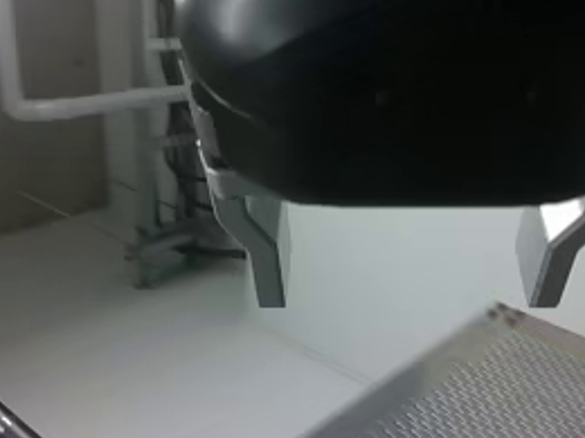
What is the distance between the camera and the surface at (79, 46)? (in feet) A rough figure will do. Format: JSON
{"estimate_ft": 9}
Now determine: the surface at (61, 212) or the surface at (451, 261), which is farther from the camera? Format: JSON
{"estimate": "surface at (61, 212)"}
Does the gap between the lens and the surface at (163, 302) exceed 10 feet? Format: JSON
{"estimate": false}
